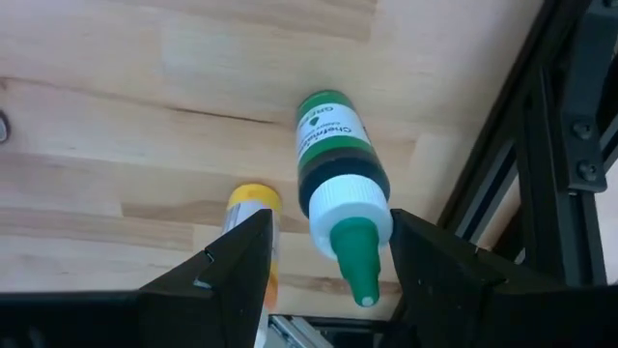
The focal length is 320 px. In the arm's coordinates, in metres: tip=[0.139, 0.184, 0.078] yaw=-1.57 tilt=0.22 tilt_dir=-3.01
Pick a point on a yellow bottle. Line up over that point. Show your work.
Yellow bottle: at (254, 197)
Going straight down, the gripper lands at: (337, 226)
Gap right in the picture ≈ -0.041 m
Gap up in the picture ≈ -0.042 m, after correcting for the viewing angle (in raw pixels, the point is above the landing spot)
Picture right, in the arm's axes = (cos(yaw), sin(yaw)) = (cos(-1.57), sin(-1.57)) = (0.001, -1.000)
Picture up, in the arm's axes = (-sin(yaw), cos(yaw)) = (1.000, 0.001)
Move = gap right × picture right + gap up × picture up = -0.041 × (0.001, -1.000) + (-0.042) × (1.000, 0.001) = (-0.042, 0.041) m
New position = tip + move = (0.139, 0.184) + (-0.042, 0.041) = (0.097, 0.225) m
Length of the move = √((-0.042)² + 0.041²) = 0.059 m
Lined up before moving (within 0.02 m)? 0.059 ≥ 0.02, so no
